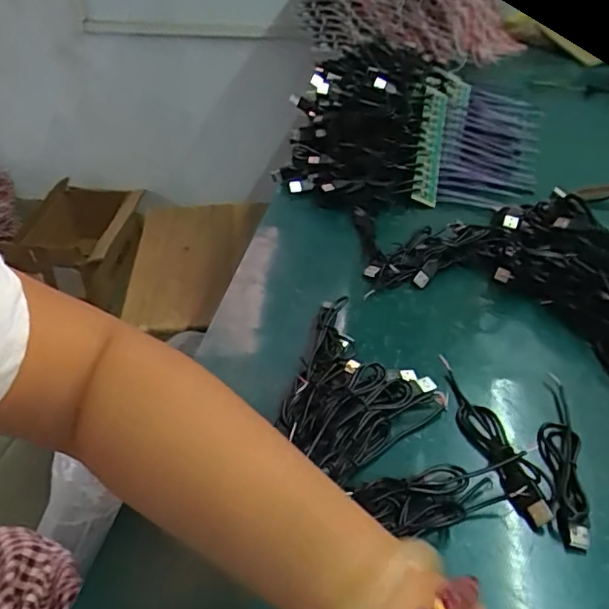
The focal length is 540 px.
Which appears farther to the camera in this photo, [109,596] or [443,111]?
[443,111]

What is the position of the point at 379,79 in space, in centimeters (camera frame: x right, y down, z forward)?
(9.0, -27.1, 64.8)

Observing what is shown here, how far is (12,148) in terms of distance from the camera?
5.458ft

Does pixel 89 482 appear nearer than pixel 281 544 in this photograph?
No

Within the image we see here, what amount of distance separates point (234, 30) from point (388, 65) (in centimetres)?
62.4

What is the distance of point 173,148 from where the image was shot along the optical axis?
1.567 m

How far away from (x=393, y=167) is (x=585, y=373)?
0.303 metres

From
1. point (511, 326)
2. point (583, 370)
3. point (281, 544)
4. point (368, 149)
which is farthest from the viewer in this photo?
point (368, 149)

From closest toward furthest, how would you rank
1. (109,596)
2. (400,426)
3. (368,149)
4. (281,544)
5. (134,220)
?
(281,544) < (109,596) < (400,426) < (368,149) < (134,220)

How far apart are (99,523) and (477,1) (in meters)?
0.983

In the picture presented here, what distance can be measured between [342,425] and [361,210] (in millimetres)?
300

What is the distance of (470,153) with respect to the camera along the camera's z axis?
25.90 inches

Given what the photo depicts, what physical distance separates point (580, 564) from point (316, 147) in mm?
493

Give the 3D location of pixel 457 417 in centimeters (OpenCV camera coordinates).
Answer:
(11.2, 8.2, 39.1)

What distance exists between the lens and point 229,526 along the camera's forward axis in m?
0.228

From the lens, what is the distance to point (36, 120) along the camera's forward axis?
1.604 m

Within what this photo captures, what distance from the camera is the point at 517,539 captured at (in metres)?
0.325

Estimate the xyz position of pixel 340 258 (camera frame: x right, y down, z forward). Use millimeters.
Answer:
(36, -45, 534)

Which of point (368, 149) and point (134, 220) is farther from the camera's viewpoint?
point (134, 220)

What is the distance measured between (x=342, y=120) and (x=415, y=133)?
0.087 meters

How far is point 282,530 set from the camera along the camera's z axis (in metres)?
0.208

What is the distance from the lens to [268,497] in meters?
0.219

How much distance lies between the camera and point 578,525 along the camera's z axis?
1.058 feet
